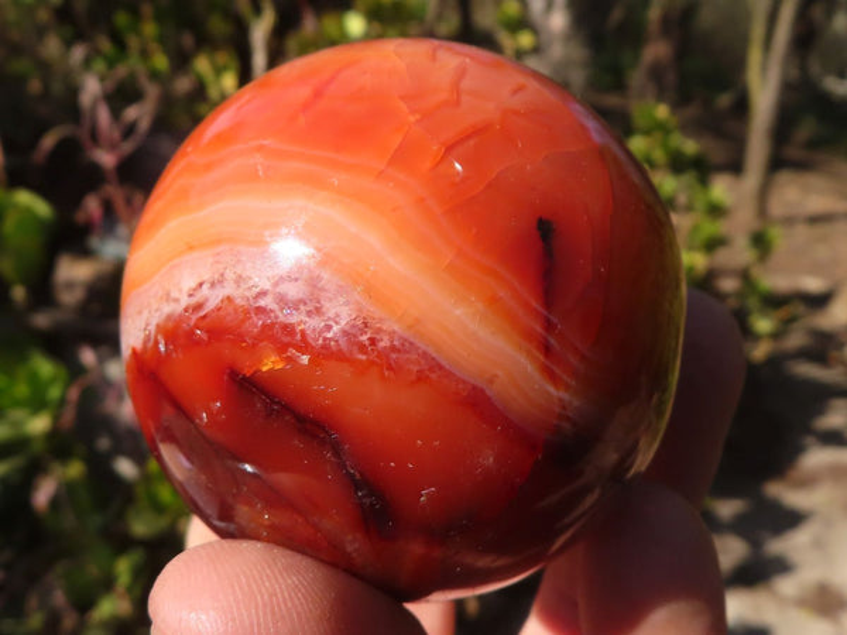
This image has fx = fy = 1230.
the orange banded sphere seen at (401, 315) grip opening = 2 inches
